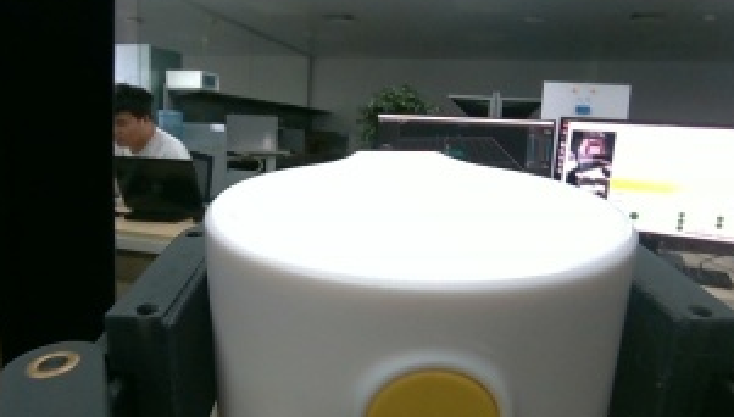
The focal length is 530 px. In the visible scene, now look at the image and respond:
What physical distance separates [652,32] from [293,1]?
125.00 inches

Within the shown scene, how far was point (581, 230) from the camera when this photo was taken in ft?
0.235

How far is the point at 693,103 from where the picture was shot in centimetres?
527.5

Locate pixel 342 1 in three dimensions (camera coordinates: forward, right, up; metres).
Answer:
(4.599, -0.214, 1.785)

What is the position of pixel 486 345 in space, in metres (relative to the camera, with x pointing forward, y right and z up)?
(0.059, 0.013, -0.015)

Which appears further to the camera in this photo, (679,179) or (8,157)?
(679,179)

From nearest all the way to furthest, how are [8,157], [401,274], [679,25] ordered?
[401,274] → [8,157] → [679,25]

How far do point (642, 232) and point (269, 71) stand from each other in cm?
482.9

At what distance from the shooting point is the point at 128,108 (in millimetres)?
2110

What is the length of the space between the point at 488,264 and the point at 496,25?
17.321ft

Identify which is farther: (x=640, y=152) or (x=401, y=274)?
(x=640, y=152)

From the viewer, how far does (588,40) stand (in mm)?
5109

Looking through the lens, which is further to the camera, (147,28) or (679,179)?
(147,28)

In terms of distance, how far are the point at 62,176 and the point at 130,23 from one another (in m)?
4.018

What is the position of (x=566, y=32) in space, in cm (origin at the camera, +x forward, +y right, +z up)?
(496.0, 183.4, 161.3)

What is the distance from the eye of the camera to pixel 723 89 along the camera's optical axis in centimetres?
520.1

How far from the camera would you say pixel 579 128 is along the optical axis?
1765 millimetres

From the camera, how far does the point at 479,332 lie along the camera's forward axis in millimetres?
58

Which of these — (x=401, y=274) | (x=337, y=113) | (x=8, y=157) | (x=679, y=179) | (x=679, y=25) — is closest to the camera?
(x=401, y=274)

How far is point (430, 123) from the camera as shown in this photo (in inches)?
73.37

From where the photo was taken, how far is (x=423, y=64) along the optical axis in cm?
598.4

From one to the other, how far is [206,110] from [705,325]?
17.796 feet

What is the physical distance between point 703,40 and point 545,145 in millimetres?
4068
